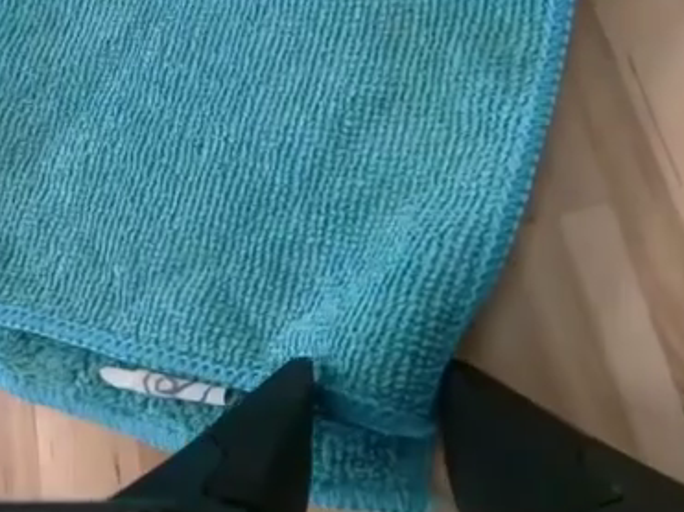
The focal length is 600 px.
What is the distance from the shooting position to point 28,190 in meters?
0.135

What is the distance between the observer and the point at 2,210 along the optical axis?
0.443 ft

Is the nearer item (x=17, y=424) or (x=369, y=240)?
(x=369, y=240)

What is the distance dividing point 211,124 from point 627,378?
9.7 cm

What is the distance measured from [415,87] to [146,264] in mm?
67

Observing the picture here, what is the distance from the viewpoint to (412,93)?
12.3cm

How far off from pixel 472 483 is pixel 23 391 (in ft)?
0.328

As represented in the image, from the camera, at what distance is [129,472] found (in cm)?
12.6

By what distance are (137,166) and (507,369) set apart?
8.9cm

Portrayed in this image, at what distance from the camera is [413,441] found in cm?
10.7

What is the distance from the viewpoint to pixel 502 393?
0.087 metres

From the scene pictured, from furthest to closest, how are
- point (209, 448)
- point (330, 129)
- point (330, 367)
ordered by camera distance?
point (330, 129) > point (330, 367) > point (209, 448)

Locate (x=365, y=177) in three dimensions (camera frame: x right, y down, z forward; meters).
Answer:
(0.005, -0.015, 0.120)

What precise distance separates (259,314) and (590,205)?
67 mm

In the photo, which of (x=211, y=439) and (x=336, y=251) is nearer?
(x=211, y=439)

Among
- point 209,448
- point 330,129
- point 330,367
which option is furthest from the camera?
point 330,129

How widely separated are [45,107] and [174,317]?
6.2cm

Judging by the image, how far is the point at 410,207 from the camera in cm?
11.6

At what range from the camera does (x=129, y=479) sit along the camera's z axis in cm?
12.6

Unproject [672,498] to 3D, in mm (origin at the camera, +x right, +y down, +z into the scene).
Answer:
(33, 24, 58)

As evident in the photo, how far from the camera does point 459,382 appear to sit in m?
0.092

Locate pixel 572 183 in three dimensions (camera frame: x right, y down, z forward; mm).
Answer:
(45, -14, 117)

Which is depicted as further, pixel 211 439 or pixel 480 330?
pixel 480 330
